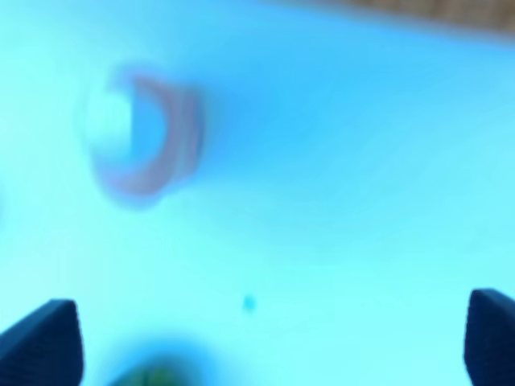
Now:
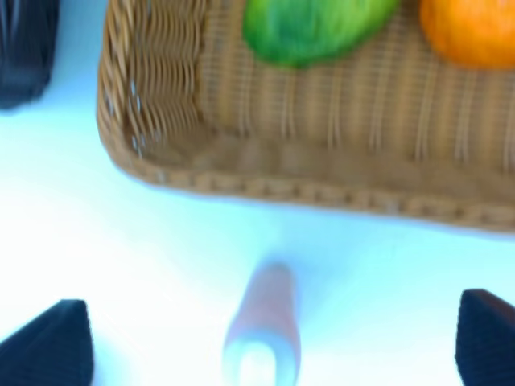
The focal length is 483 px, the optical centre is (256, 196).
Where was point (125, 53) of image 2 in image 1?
out of view
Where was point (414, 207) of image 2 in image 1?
out of view
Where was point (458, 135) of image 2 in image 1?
out of view
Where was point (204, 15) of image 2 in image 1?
out of view
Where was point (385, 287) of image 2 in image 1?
[300, 115]
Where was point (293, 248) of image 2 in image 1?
[202, 66]
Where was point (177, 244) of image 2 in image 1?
[67, 53]
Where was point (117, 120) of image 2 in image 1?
out of view
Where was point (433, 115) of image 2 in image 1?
out of view
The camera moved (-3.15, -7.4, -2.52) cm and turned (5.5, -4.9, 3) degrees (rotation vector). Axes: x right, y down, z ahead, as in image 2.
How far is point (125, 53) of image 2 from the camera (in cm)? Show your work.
In image 1: out of view, so can't triangulate
Depth ≈ 22.0 cm
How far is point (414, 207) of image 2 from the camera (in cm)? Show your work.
In image 1: out of view, so can't triangulate
Depth ≈ 21.6 cm
